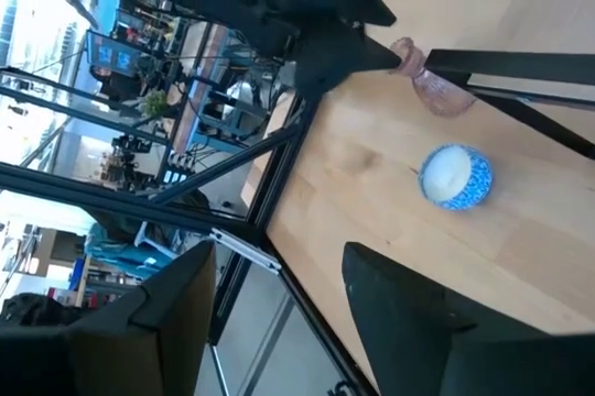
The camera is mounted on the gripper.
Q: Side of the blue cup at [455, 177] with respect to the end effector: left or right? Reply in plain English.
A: For alignment with the blue cup at [455, 177], the direction of travel is right.
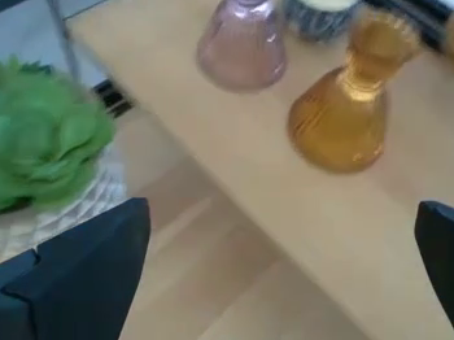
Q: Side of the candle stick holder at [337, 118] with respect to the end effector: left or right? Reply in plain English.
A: For alignment with the candle stick holder at [337, 118], the direction of travel is right.
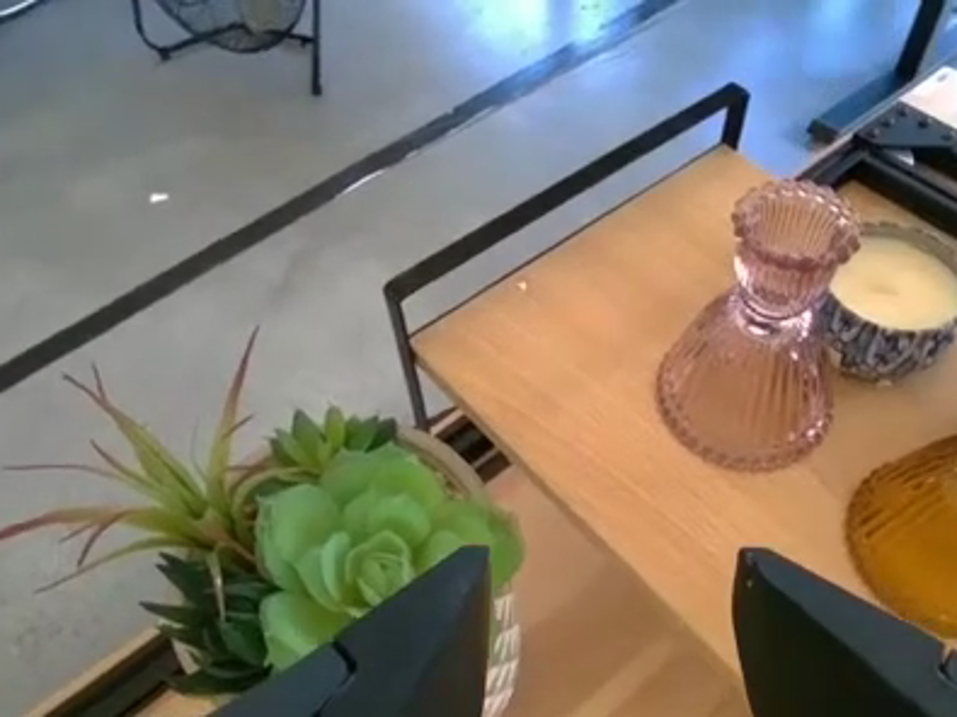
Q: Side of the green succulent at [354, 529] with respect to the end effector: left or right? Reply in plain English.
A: For alignment with the green succulent at [354, 529], the direction of travel is left.
